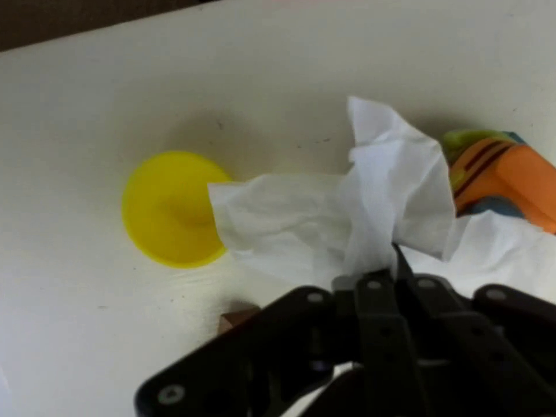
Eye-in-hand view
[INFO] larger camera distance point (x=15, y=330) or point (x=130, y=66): Point (x=15, y=330).
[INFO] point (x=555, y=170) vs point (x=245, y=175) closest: Point (x=555, y=170).
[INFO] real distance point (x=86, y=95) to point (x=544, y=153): 10.1 inches.
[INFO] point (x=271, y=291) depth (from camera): 10.3 inches.
